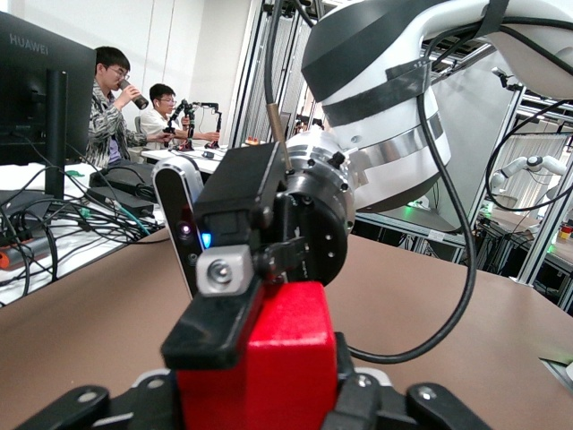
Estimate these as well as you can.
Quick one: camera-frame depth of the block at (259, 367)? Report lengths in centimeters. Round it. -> About 10 cm
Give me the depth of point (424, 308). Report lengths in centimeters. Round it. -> About 85 cm
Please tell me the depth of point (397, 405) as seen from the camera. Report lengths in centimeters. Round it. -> About 11 cm
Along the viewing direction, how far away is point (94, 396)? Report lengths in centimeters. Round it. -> About 11 cm
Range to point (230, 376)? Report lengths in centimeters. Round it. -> About 11 cm
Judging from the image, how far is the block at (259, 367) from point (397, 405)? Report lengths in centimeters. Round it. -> About 5 cm
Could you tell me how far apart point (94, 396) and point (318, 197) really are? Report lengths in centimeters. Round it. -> About 16 cm
